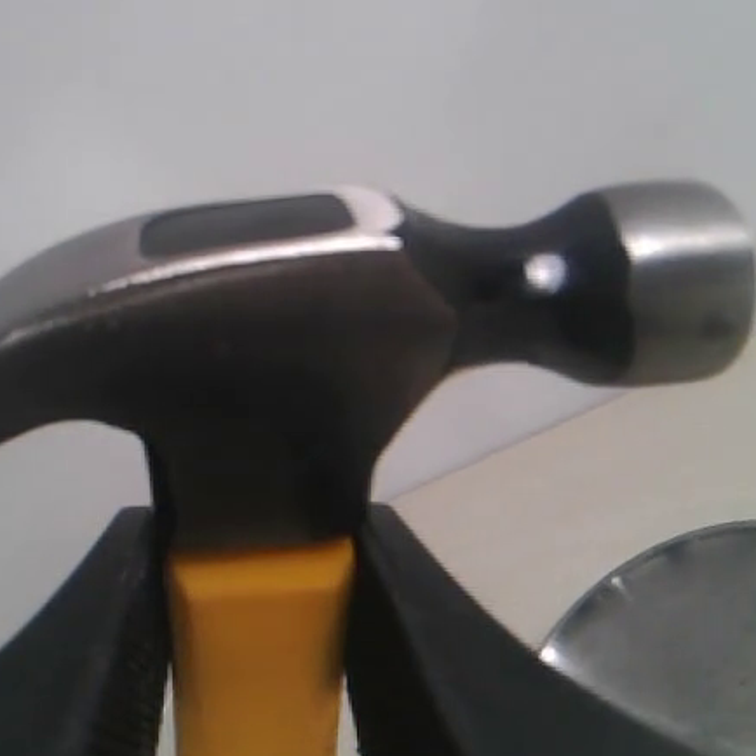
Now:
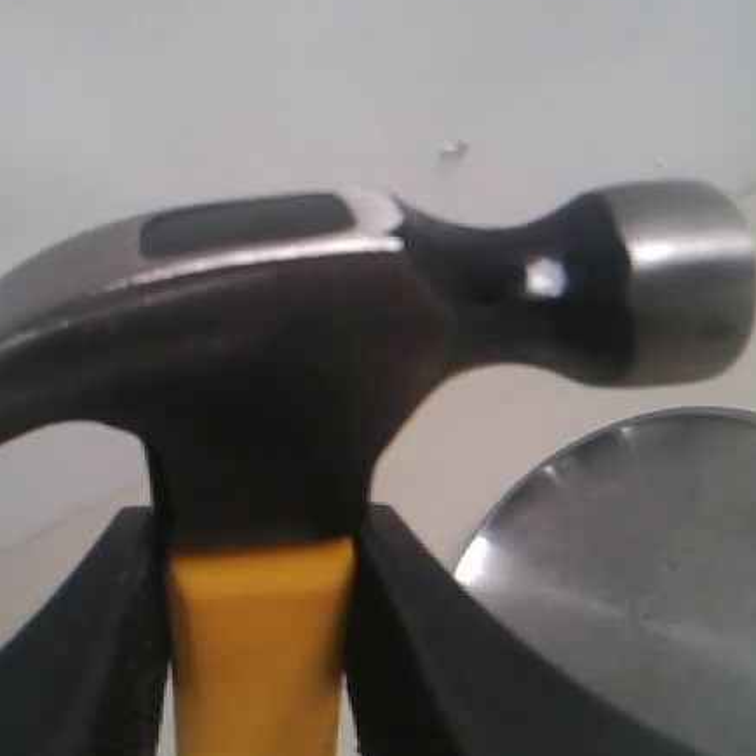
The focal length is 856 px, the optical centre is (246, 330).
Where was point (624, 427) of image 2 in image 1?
[691, 539]
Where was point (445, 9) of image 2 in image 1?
[501, 135]
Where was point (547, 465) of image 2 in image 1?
[614, 577]
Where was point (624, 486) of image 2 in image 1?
[692, 600]
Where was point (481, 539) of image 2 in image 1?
[550, 649]
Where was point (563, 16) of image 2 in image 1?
[616, 141]
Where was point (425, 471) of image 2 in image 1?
[494, 579]
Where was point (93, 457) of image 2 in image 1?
hidden
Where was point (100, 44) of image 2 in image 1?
[182, 168]
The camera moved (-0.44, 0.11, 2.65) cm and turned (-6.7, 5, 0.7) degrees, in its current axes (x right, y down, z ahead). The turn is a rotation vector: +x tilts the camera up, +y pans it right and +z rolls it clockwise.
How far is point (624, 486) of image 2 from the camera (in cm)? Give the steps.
In image 1: (692, 600)
Lens distortion: small
Without the rotation = (692, 600) rotated by (6.7, -5, -0.7) degrees = (592, 480)
Parallax in x = 592 - 624 = -32 px
Pixels from centre = 592 - 246 = 346 px
Depth = (focal length * move right - pixels from centre * move ahead) / parallax = (856 * (-0.44) - 346 * 2.65) / (-32) = (-376.64 - 916.9) / (-32) = -1293.54 / (-32) = 40.4 cm
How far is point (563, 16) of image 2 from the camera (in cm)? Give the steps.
In image 1: (616, 141)
Lens distortion: small
Without the rotation = (616, 141) rotated by (6.7, -5, -0.7) degrees = (538, 37)
Parallax in x = 538 - 563 = -25 px
Pixels from centre = 538 - 246 = 292 px
Depth = (focal length * move right - pixels from centre * move ahead) / parallax = (856 * (-0.44) - 292 * 2.65) / (-25) = (-376.64 - 773.8) / (-25) = -1150.44 / (-25) = 46.0 cm
